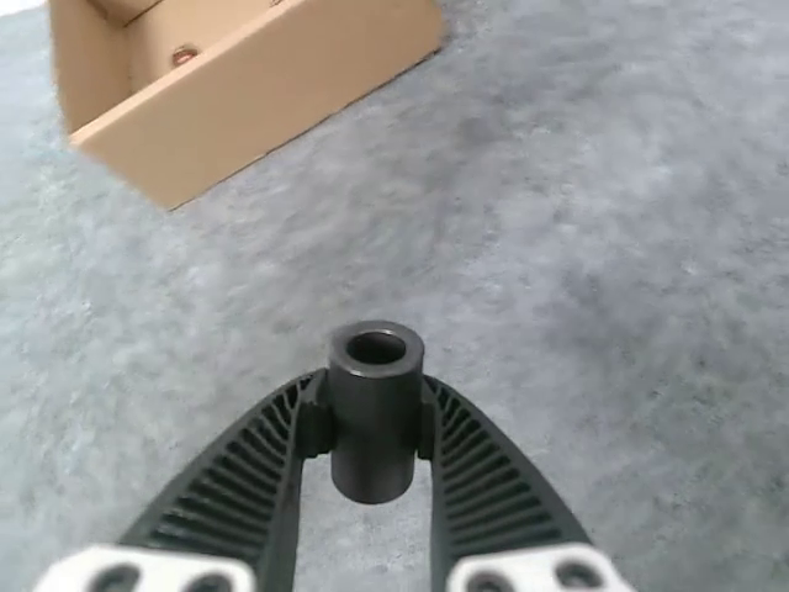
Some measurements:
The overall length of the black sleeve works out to 0.042 m.
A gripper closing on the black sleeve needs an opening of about 0.018 m.
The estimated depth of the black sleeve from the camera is 0.109 m.
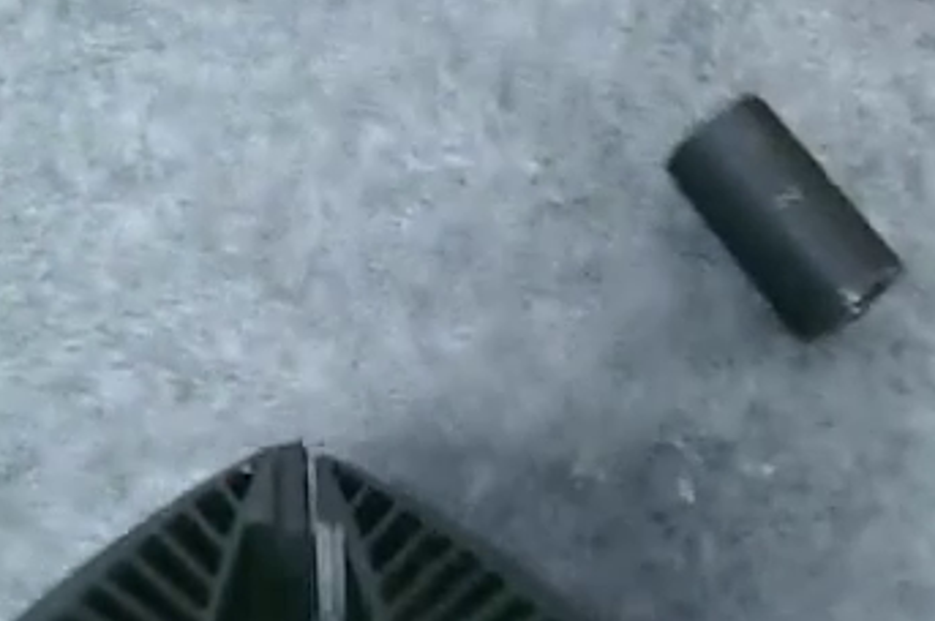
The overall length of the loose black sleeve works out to 0.036 m.
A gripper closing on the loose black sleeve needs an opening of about 0.018 m.
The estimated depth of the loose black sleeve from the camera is 0.176 m.
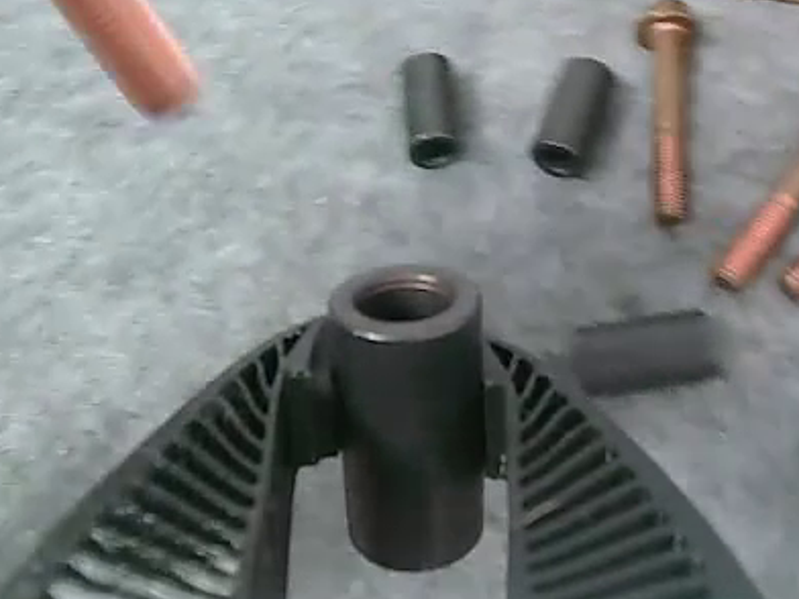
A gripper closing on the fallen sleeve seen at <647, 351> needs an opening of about 0.018 m.
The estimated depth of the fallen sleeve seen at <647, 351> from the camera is 0.233 m.
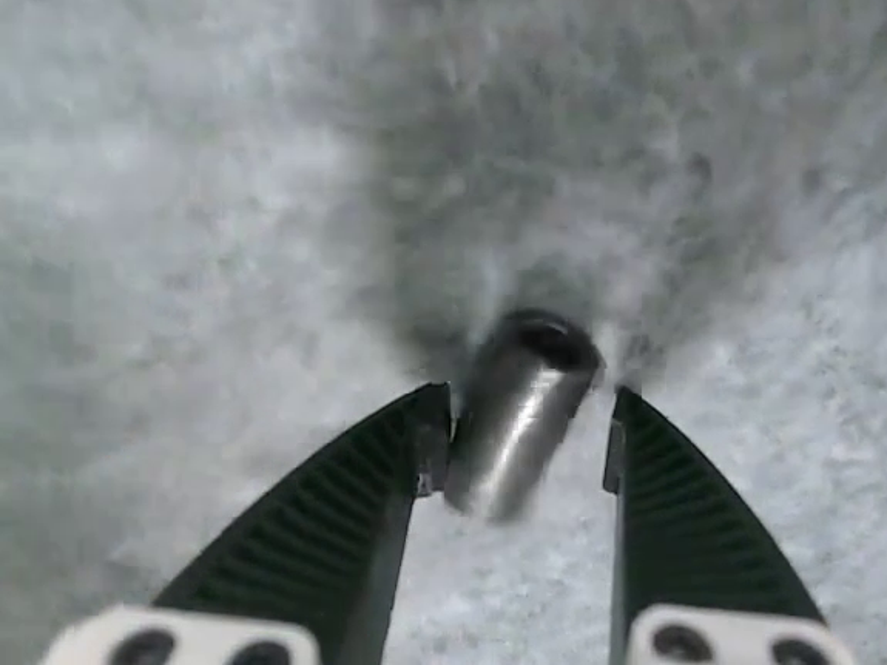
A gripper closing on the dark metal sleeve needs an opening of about 0.019 m.
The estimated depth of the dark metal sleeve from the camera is 0.112 m.
